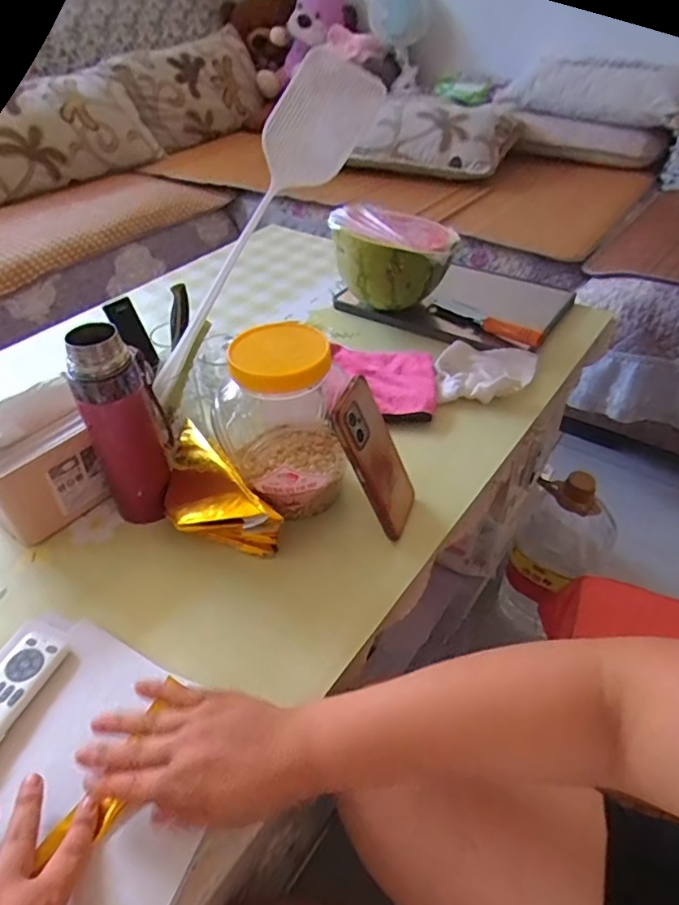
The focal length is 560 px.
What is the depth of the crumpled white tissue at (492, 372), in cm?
78.7
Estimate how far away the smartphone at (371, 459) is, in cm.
56.7
